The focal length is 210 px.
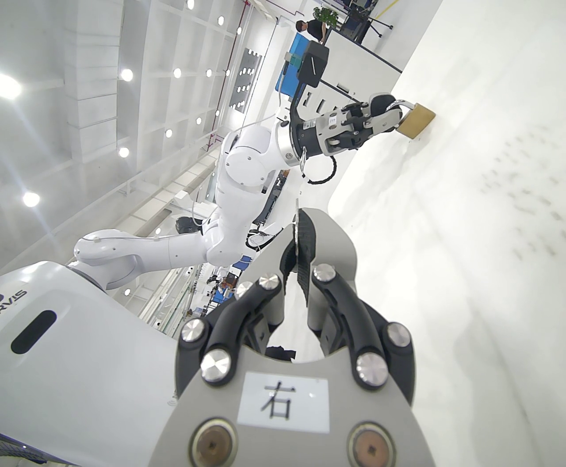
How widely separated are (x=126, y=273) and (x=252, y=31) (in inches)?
277.10

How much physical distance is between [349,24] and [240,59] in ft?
10.040

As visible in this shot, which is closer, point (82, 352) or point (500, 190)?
point (500, 190)

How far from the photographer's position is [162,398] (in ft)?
1.010

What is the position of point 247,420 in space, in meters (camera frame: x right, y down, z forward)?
(-0.009, 0.046, 0.047)

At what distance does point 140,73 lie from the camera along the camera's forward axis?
3250 millimetres

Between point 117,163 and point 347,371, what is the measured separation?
487.7cm

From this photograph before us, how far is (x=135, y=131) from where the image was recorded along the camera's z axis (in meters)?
3.673

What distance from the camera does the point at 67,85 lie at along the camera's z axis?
2.391 meters

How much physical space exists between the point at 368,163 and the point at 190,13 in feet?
17.580

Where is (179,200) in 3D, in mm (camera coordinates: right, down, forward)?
(-2498, -570, 4924)

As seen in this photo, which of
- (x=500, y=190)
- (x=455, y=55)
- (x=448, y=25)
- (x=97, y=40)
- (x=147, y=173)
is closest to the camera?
(x=500, y=190)

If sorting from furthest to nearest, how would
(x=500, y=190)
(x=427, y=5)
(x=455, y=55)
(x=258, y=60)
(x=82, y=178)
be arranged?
(x=258, y=60) → (x=82, y=178) → (x=427, y=5) → (x=455, y=55) → (x=500, y=190)

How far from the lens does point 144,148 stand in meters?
4.050

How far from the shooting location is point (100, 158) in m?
3.299

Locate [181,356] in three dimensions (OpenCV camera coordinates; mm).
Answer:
(-33, 42, 64)

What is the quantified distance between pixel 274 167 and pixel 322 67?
0.522 ft

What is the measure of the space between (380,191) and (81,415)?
1.814ft

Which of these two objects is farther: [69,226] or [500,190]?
[69,226]

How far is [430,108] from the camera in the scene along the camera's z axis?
0.981ft

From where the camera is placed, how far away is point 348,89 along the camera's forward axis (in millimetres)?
1815

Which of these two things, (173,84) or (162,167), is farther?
(162,167)

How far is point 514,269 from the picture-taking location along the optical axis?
0.138 meters
